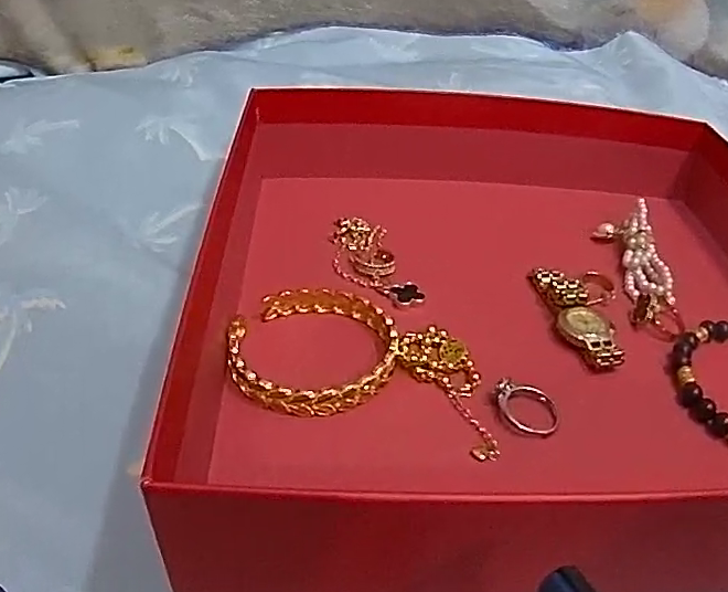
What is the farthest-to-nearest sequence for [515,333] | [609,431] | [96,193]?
[96,193] > [515,333] > [609,431]

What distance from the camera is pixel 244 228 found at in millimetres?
274

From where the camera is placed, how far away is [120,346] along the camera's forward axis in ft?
0.760

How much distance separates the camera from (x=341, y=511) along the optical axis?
0.414ft

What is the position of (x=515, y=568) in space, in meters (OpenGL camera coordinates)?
(0.035, -0.059, -0.141)

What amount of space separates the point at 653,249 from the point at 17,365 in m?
0.264

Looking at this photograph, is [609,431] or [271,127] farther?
[271,127]

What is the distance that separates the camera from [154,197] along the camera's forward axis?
316 mm

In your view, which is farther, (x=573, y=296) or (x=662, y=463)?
(x=573, y=296)

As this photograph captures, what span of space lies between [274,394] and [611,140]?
0.760 feet

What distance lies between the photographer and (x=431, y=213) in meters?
0.316

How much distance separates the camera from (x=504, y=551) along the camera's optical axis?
136 mm

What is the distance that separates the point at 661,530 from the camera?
0.442ft

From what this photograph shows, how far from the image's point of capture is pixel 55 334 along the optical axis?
23.6cm

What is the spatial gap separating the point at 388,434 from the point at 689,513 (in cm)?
9.7

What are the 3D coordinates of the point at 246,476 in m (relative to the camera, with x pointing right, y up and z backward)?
(-0.033, -0.051, -0.186)

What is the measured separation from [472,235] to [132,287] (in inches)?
5.86

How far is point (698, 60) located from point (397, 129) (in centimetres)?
31.6

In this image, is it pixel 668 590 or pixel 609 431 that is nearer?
pixel 668 590

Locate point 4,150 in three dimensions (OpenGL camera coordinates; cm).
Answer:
(-20.1, 8.9, -34.4)

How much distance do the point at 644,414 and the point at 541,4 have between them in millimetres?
358

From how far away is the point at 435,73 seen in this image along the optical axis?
42.0cm

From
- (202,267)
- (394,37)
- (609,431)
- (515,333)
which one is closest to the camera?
(202,267)
